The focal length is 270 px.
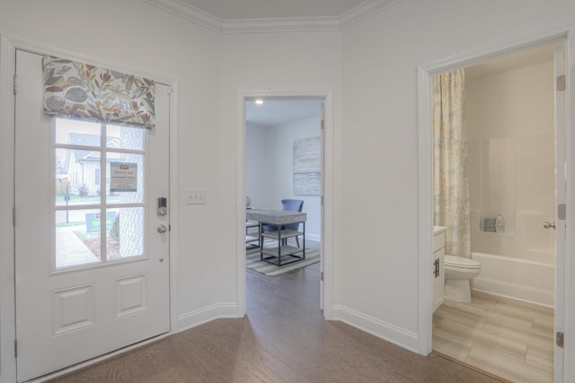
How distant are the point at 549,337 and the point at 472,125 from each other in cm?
265

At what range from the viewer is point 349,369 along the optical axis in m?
1.77

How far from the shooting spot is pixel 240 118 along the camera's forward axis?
8.09 ft

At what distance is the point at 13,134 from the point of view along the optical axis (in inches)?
61.8

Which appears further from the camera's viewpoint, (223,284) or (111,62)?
(223,284)

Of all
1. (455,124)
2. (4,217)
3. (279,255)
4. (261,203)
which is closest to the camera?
(4,217)

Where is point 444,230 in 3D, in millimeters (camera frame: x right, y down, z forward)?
(1575, 397, 2699)

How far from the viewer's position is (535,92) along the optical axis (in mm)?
3225

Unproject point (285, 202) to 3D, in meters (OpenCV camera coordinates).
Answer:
(-0.05, 0.23, 5.79)

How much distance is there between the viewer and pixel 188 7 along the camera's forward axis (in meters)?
2.24

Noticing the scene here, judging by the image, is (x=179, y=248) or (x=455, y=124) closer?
(x=179, y=248)

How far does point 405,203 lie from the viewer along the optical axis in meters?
2.04

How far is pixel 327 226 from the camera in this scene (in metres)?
2.48

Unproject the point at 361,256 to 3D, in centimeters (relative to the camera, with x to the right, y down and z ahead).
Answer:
(64, 56, 232)

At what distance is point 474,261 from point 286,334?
2276 millimetres

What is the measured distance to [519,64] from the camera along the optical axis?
321cm

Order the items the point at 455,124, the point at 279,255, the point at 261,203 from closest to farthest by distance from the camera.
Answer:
the point at 455,124 < the point at 279,255 < the point at 261,203

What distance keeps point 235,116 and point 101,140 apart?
1.07m

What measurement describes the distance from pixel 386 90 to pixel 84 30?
2.20 meters

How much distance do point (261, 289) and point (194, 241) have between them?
1237mm

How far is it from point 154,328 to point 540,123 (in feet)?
15.1

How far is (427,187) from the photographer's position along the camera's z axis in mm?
1940

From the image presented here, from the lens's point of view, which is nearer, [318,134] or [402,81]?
[402,81]
